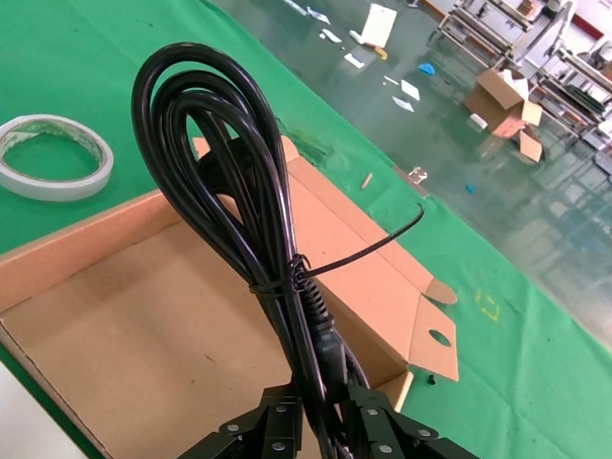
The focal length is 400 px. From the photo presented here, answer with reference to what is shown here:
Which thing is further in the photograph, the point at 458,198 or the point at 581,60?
the point at 581,60

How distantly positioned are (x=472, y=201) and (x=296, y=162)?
2.661 m

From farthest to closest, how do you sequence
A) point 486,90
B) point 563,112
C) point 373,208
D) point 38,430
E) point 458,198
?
point 563,112 → point 486,90 → point 458,198 → point 373,208 → point 38,430

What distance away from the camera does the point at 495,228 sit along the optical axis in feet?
9.167

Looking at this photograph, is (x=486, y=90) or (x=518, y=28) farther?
(x=518, y=28)

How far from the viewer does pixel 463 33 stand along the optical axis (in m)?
5.980

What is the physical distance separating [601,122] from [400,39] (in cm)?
331.0

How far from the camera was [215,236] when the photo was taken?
0.400ft

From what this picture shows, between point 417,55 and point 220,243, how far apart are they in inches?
201.80

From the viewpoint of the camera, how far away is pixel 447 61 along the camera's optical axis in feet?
16.891

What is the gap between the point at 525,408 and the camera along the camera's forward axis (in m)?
0.432

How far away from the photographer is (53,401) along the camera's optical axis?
23.0 cm

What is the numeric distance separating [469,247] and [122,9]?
62.4cm

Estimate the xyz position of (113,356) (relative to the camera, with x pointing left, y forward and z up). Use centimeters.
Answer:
(12.9, 26.2, -8.5)

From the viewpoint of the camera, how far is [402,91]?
11.694 feet

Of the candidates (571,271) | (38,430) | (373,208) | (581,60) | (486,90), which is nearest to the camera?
(38,430)

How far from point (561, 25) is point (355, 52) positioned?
13.217ft

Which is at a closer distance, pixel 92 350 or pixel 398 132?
pixel 92 350

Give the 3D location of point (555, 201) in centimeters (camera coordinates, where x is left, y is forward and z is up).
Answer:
(-243.3, 386.0, 27.1)

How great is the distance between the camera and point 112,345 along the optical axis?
0.874 ft

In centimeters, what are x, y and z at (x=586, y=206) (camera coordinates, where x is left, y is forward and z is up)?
(-301.3, 425.7, 24.5)

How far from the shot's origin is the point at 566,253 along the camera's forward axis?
125.52 inches

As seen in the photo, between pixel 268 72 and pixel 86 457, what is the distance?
1.965ft
